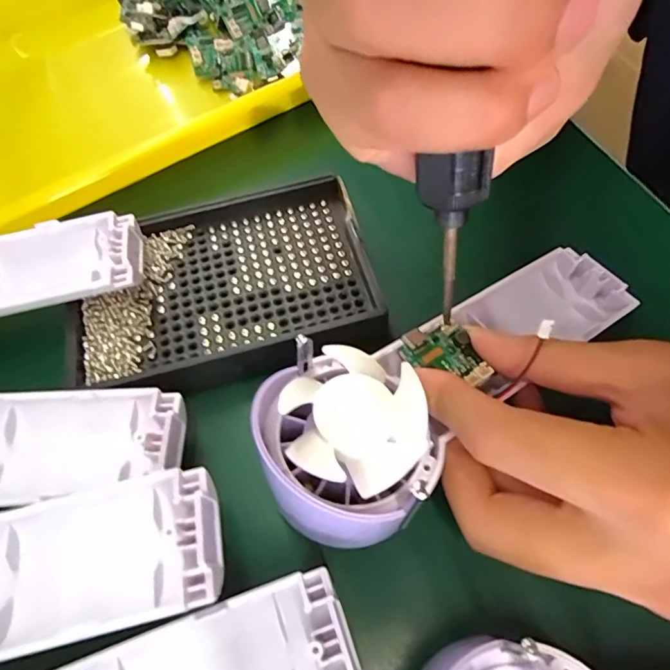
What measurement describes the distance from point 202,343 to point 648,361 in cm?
16.8

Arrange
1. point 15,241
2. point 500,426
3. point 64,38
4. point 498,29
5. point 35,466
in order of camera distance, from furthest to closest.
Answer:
1. point 64,38
2. point 15,241
3. point 35,466
4. point 500,426
5. point 498,29

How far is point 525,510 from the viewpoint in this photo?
0.470 feet

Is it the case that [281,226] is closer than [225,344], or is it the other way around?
[225,344]

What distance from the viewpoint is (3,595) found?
0.154 metres

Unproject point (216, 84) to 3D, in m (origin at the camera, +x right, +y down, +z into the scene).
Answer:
(-0.078, -0.164, 0.310)

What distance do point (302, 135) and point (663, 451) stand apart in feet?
0.892

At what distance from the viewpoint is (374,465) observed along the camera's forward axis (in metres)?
0.145

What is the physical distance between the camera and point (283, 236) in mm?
238

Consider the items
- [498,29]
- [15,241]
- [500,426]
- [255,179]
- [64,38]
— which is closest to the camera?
[498,29]

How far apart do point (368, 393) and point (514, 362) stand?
5.8 cm

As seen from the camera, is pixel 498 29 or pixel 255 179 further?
pixel 255 179

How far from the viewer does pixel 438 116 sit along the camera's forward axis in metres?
0.103

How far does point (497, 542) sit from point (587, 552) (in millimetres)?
25

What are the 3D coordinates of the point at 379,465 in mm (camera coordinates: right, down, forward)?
(13, 40, 144)

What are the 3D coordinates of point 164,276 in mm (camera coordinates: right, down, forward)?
(-82, -28, 228)

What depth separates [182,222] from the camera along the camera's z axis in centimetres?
24.0

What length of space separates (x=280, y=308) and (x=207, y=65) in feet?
0.667

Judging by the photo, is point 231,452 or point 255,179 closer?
point 231,452

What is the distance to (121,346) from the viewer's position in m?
0.209

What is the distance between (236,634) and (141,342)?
12.3cm

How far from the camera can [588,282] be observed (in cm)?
21.6

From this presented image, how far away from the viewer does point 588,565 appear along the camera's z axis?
12.8cm
